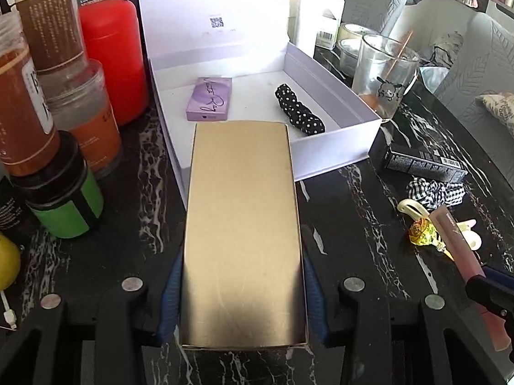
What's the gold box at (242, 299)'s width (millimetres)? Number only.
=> 43
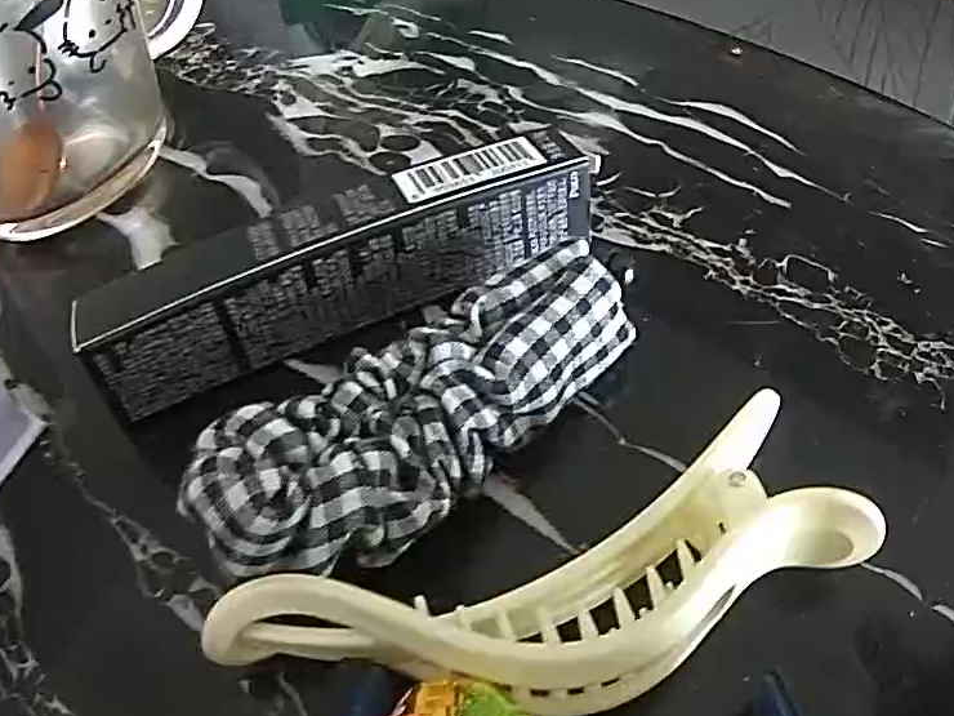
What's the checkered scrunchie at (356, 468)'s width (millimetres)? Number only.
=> 30
